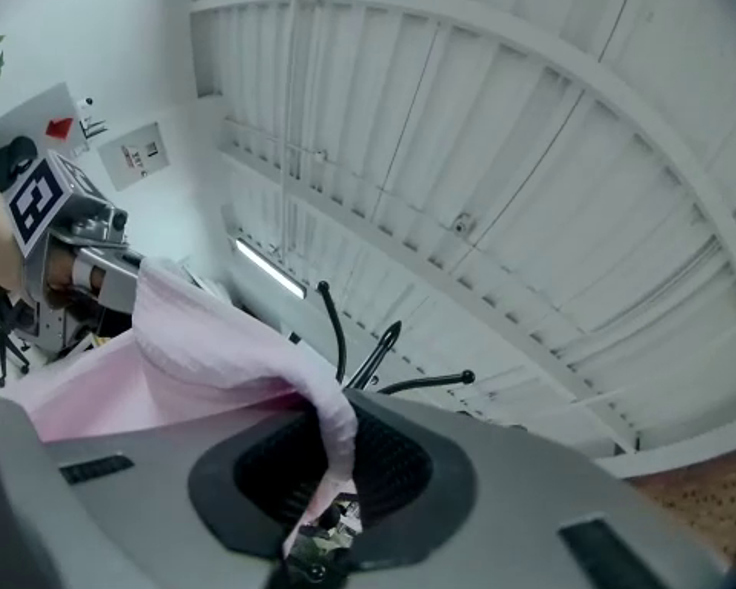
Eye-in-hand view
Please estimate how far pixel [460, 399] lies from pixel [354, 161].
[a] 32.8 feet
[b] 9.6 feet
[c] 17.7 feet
[b] 9.6 feet
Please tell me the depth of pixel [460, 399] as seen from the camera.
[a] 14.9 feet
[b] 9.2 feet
[b] 9.2 feet
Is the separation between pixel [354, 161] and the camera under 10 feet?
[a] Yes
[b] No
[a] Yes
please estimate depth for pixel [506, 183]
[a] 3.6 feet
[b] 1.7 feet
[a] 3.6 feet
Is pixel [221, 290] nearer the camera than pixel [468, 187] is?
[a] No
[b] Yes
[a] No
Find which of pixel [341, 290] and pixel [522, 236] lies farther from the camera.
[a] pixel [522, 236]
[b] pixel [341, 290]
[b] pixel [341, 290]
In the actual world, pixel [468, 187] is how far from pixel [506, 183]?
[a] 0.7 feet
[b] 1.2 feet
[a] 0.7 feet
